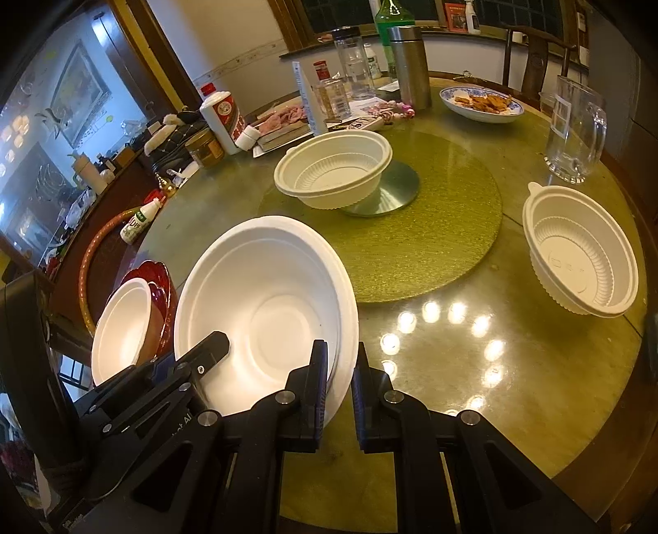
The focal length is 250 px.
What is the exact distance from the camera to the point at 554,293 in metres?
0.15

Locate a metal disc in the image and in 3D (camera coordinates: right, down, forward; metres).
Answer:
(394, 189), at (0.074, -0.118, 0.301)

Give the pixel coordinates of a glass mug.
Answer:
(576,131)

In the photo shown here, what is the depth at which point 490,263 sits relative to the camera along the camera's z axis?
242 mm

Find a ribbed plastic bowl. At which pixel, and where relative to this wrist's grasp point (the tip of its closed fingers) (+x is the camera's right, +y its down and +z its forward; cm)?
(333, 172), offset (-0.5, -19.4, 21.1)

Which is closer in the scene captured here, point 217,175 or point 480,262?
point 480,262

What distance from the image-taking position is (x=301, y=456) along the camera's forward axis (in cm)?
19.1

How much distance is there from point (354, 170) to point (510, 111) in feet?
1.29

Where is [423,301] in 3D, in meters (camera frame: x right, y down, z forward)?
(0.087, 0.019, 0.239)

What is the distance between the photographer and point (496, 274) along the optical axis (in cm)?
23.4

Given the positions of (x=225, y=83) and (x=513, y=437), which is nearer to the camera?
(x=513, y=437)

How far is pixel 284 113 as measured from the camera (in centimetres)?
48.2

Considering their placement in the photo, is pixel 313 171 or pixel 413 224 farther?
pixel 313 171

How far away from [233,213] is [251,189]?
5.7 cm

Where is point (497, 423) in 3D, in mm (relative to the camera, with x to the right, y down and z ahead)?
(144, 126, 165)

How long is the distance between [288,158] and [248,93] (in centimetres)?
170.3

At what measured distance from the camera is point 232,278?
157mm

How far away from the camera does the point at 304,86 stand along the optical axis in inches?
12.92

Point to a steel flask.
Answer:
[408,65]

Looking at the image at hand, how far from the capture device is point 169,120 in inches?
20.39

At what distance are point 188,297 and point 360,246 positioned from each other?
0.608 ft
